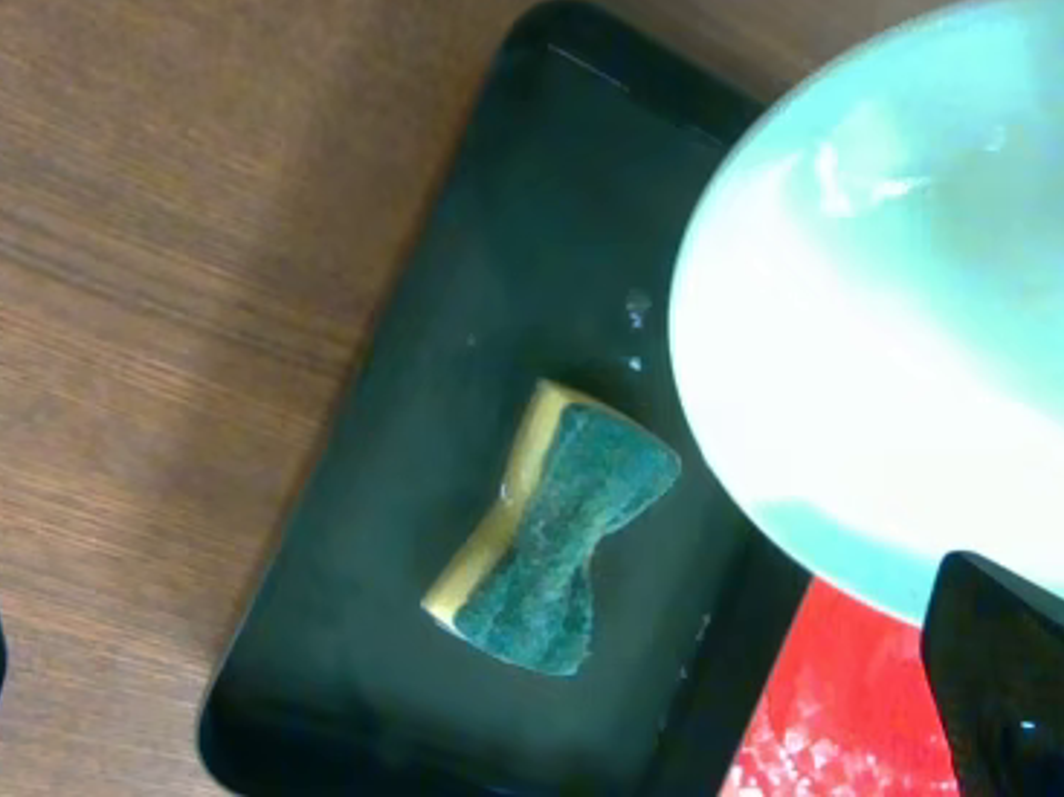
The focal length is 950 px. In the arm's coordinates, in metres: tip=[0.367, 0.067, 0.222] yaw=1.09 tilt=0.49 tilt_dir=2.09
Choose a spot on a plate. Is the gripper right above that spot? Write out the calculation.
Plate: at (1048, 305)
Where the gripper would land: (275, 345)
Error right in the image ≈ 0.176 m
Error up in the image ≈ 0.023 m
Image right, in the arm's axes = (cos(yaw), sin(yaw)) = (cos(1.09), sin(1.09)) = (0.462, 0.887)
Image up, in the arm's axes = (-sin(yaw), cos(yaw)) = (-0.887, 0.462)
Move = error right × image right + error up × image up = 0.176 × (0.462, 0.887) + 0.023 × (-0.887, 0.462) = (0.061, 0.167) m
Goal = tip + move = (0.367, 0.067) + (0.061, 0.167) = (0.428, 0.234) m
Length of the move = √(0.061² + 0.167²) = 0.178 m
Lined up (within 0.02 m)? 0.178 ≥ 0.02, so no
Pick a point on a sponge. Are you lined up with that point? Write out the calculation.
Sponge: at (555, 534)
Where the gripper would land: (275, 345)
Error right in the image ≈ 0.092 m
Error up in the image ≈ -0.064 m
Image right, in the arm's axes = (cos(yaw), sin(yaw)) = (cos(1.09), sin(1.09)) = (0.462, 0.887)
Image up, in the arm's axes = (-sin(yaw), cos(yaw)) = (-0.887, 0.462)
Move = error right × image right + error up × image up = 0.092 × (0.462, 0.887) + (-0.064) × (-0.887, 0.462) = (0.099, 0.052) m
Goal = tip + move = (0.367, 0.067) + (0.099, 0.052) = (0.466, 0.119) m
Length of the move = √(0.099² + 0.052²) = 0.112 m
Lined up (within 0.02 m)? 0.112 ≥ 0.02, so no
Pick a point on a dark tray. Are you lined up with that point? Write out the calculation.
Dark tray: at (413, 421)
Where the gripper would land: (275, 345)
Error right in the image ≈ 0.047 m
Error up in the image ≈ -0.027 m
Image right, in the arm's axes = (cos(yaw), sin(yaw)) = (cos(1.09), sin(1.09)) = (0.462, 0.887)
Image up, in the arm's axes = (-sin(yaw), cos(yaw)) = (-0.887, 0.462)
Move = error right × image right + error up × image up = 0.047 × (0.462, 0.887) + (-0.027) × (-0.887, 0.462) = (0.046, 0.029) m
Goal = tip + move = (0.367, 0.067) + (0.046, 0.029) = (0.413, 0.096) m
Length of the move = √(0.046² + 0.029²) = 0.054 m
Lined up (within 0.02 m)? 0.054 ≥ 0.02, so no
